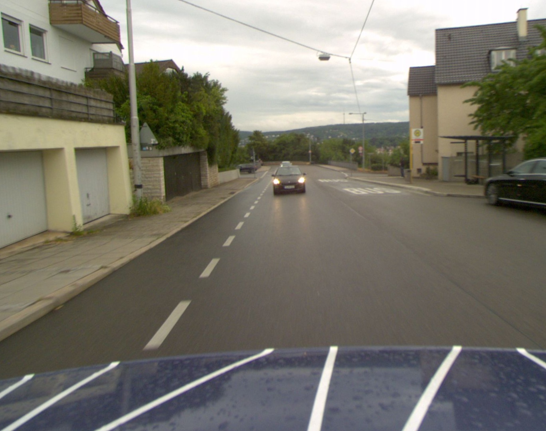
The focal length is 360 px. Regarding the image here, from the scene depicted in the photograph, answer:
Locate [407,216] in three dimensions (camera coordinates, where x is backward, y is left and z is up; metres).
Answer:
(-9.74, -3.79, -0.04)

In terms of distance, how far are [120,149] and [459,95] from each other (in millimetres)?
20589

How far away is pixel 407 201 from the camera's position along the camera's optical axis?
43.1ft

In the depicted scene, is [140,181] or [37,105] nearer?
[37,105]

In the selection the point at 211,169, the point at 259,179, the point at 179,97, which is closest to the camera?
the point at 179,97

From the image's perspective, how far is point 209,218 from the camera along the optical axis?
12.6 metres

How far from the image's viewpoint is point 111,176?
12.7 m

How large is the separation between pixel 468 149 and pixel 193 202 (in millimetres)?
17905

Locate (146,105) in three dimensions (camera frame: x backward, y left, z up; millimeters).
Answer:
(-15094, 4875, 4415)

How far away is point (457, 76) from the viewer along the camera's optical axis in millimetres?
22112

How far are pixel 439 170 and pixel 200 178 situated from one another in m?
18.0

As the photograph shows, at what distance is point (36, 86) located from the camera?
8.96 meters

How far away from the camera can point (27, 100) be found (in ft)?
28.5

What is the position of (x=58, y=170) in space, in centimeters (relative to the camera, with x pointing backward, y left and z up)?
(-964, 495, 116)

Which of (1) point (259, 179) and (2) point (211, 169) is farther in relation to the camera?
(1) point (259, 179)

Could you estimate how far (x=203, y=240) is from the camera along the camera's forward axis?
9033 mm

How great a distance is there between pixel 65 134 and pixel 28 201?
1.76 meters

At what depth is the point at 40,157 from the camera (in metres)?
9.54

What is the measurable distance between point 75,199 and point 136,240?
2028mm

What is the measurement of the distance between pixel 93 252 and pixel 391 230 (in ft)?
21.0

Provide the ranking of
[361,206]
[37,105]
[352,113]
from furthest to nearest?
[352,113] > [361,206] > [37,105]

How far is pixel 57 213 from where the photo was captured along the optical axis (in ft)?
32.3

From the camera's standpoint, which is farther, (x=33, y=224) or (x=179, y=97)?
(x=179, y=97)
